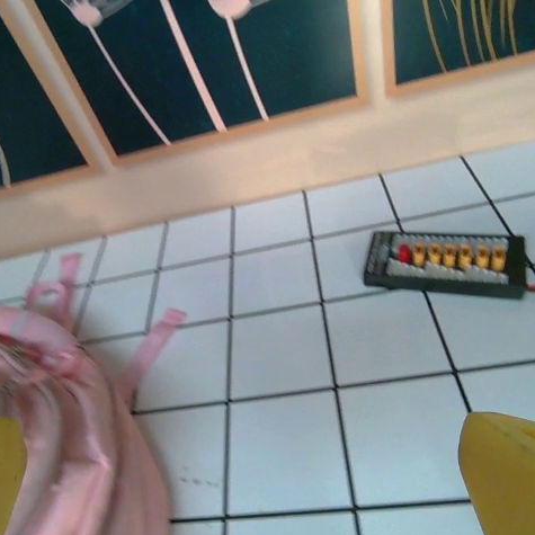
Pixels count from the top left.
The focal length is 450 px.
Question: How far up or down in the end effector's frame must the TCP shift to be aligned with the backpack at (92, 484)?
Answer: down 19.0 centimeters

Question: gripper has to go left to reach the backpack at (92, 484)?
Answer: yep

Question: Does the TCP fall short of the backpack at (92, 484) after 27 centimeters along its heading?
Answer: nope

